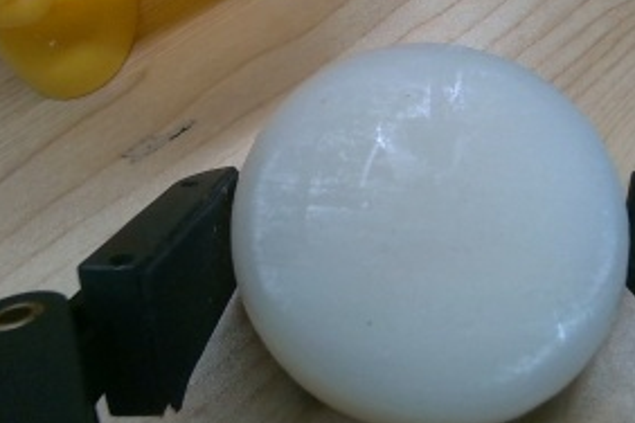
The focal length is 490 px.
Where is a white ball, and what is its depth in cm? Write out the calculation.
Pixel: (431, 235)
Endpoints: (233, 238), (627, 238)
Span in pixels = 627 − 233 = 394 px
Physical span ≈ 6.1 cm
Depth = focal length × physical span / span in pixels = 490 × 6.1 / 394 = 7.6 cm
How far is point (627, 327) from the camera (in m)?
0.103
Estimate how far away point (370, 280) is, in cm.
7.1
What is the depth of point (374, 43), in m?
0.132
